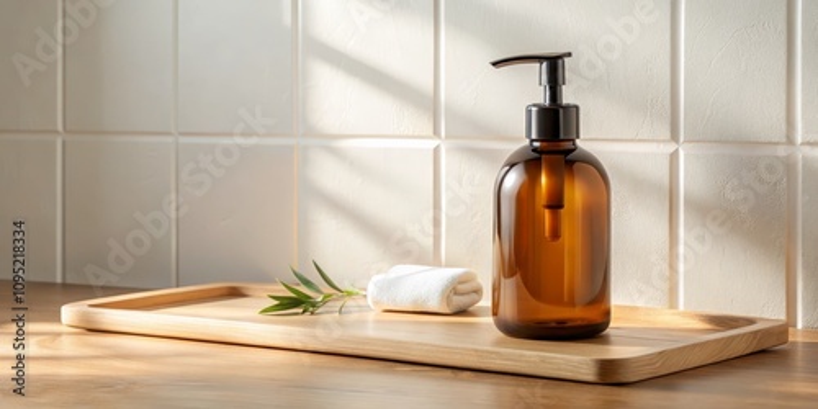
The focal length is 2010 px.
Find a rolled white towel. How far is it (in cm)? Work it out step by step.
Position in the image: (424, 290)
Edges: (367, 290), (481, 288)
Span in pixels = √((481 - 367)² + (290 - 288)²) = 114 px
Physical span ≈ 7.7 cm
Distance = focal length · physical span / span in pixels = 2010 · 7.7 / 114 = 135.8 cm
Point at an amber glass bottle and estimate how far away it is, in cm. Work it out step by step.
Position in the image: (552, 223)
Edges: (548, 56), (552, 337)
Span in pixels = √((552 - 548)² + (337 - 56)²) = 281 px
Physical span ≈ 17.5 cm
Distance = focal length · physical span / span in pixels = 2010 · 17.5 / 281 = 125.2 cm
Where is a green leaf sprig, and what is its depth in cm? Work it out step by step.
Position in the image: (308, 298)
Edges: (259, 311), (364, 292)
Span in pixels = √((364 - 259)² + (311 - 292)²) = 107 px
Physical span ≈ 7.3 cm
Distance = focal length · physical span / span in pixels = 2010 · 7.3 / 107 = 137.1 cm
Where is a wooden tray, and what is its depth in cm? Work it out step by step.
Position in the image: (435, 332)
Edges: (62, 313), (784, 342)
Span in pixels = √((784 - 62)² + (342 - 313)²) = 723 px
Physical span ≈ 45.7 cm
Distance = focal length · physical span / span in pixels = 2010 · 45.7 / 723 = 127.0 cm
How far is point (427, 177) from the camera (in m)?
1.461
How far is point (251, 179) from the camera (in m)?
1.538
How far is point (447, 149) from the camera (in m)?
1.453
